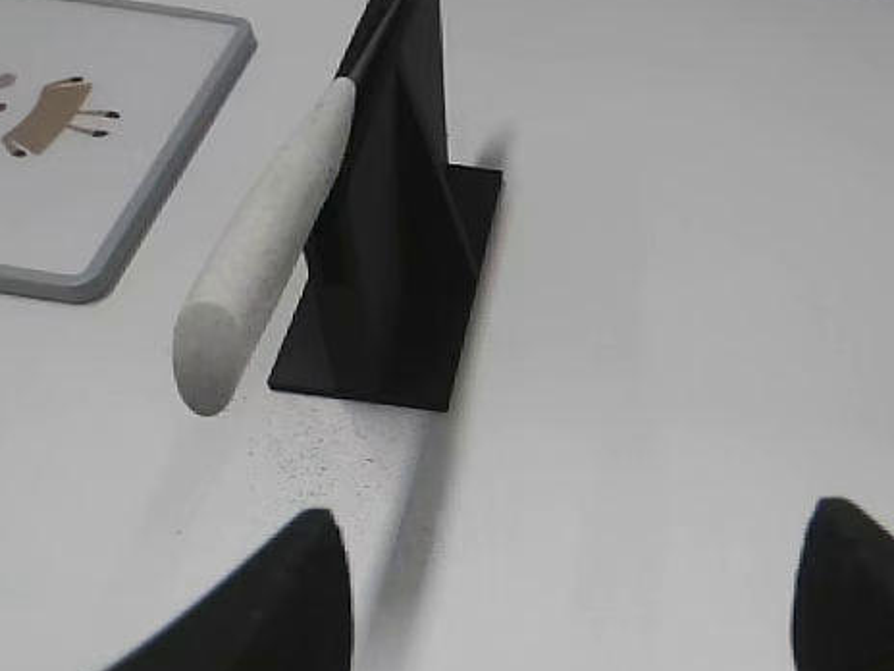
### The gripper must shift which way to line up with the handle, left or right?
Left

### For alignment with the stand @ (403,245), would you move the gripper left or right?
Left

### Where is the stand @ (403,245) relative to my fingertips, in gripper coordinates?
Left by 7.1 cm, down by 4.3 cm, forward by 30.2 cm

